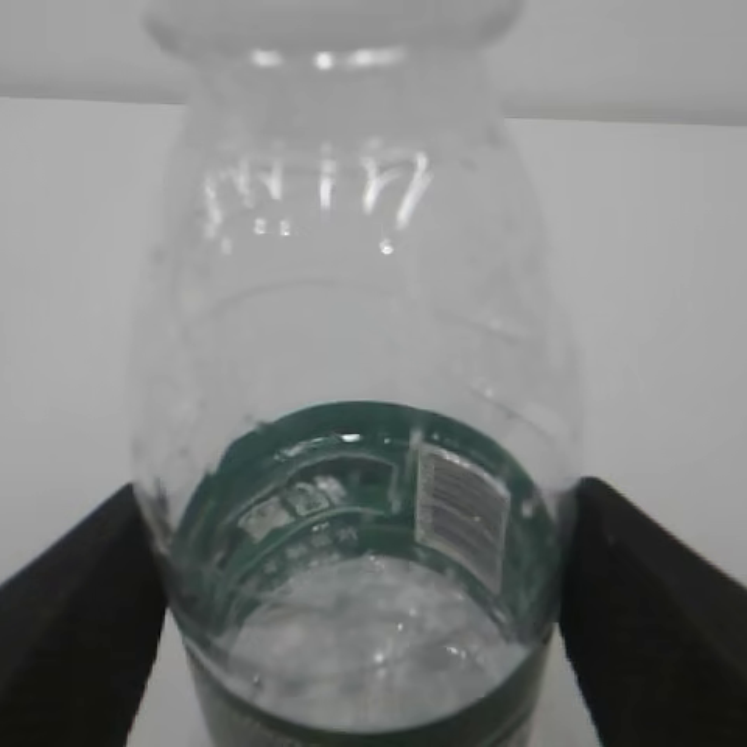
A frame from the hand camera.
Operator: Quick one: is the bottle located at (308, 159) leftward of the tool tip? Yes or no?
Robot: yes
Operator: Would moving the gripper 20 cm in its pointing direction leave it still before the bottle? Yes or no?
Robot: yes
